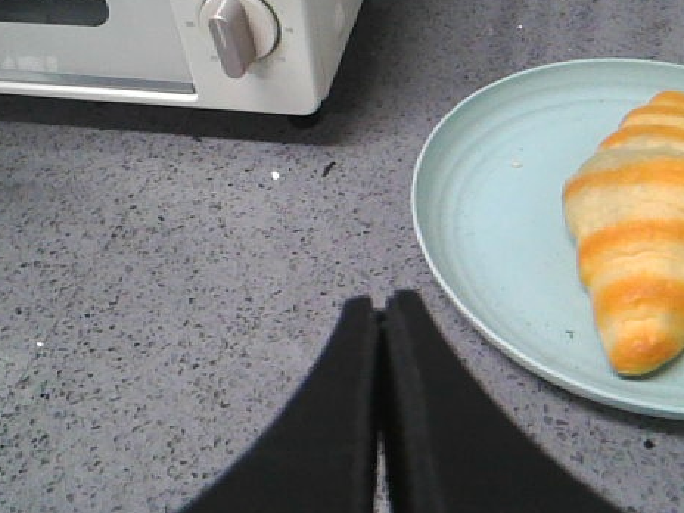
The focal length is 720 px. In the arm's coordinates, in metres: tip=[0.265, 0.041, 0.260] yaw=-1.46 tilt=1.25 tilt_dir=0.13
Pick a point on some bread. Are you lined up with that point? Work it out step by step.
Bread: pixel (674, 226)
Spot straight below the gripper: below the image
Error right in the image: about 0.100 m
Error up in the image: about 0.120 m
Image right, in the arm's axes = (cos(yaw), sin(yaw)) = (cos(-1.46), sin(-1.46)) = (0.111, -0.994)
Image up, in the arm's axes = (-sin(yaw), cos(yaw)) = (0.994, 0.111)
Move = error right * image right + error up * image up = 0.100 * (0.111, -0.994) + 0.120 * (0.994, 0.111) = (0.130, -0.086) m
Goal = tip + move = (0.265, 0.041) + (0.130, -0.086) = (0.395, -0.045) m
Distance to move = sqrt(0.130^2 + (-0.086)^2) = 0.156 m
Lined up (within 0.02 m)? 0.156 >= 0.02, so no
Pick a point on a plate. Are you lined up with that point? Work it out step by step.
Plate: pixel (497, 159)
Spot straight below the gripper: below the image
Error right in the image: about 0.047 m
Error up in the image: about 0.205 m
Image right, in the arm's axes = (cos(yaw), sin(yaw)) = (cos(-1.46), sin(-1.46)) = (0.111, -0.994)
Image up, in the arm's axes = (-sin(yaw), cos(yaw)) = (0.994, 0.111)
Move = error right * image right + error up * image up = 0.047 * (0.111, -0.994) + 0.205 * (0.994, 0.111) = (0.209, -0.024) m
Goal = tip + move = (0.265, 0.041) + (0.209, -0.024) = (0.474, 0.017) m
Distance to move = sqrt(0.209^2 + (-0.024)^2) = 0.210 m
Lined up (within 0.02 m)? 0.210 >= 0.02, so no
